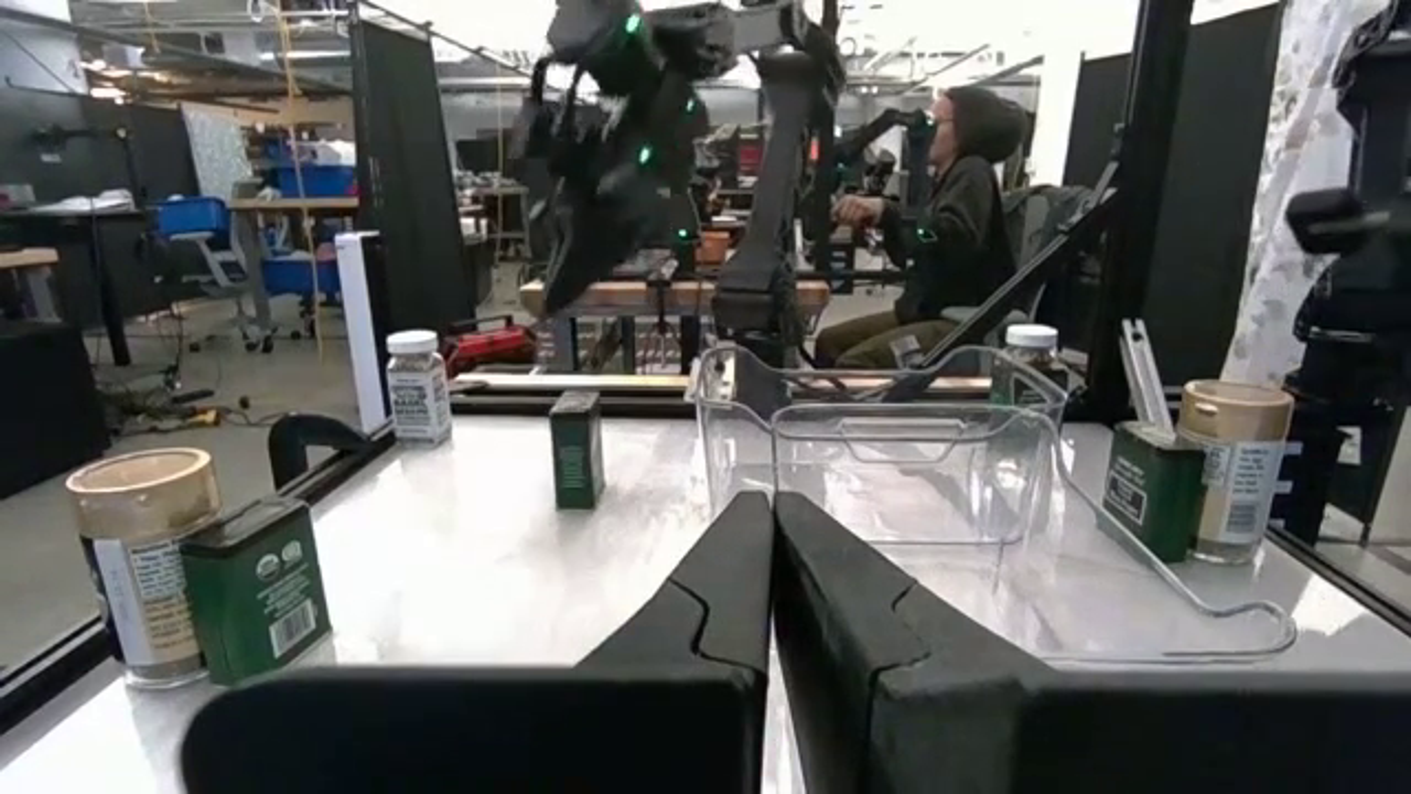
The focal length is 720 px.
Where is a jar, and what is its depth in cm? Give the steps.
Pixel: (415, 384)
Endpoints: (411, 329), (424, 443)
Span in the image = sqrt((424 - 411)**2 + (443 - 329)**2) = 115 px
Physical span ~ 11.1 cm
Distance from the camera = focal length * physical span / span in the image = 720 * 11.1 / 115 = 69.5 cm
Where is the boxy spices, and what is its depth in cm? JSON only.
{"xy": [256, 583], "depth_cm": 36.3}
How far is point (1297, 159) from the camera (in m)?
2.52
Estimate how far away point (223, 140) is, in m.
4.10
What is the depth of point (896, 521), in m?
0.54
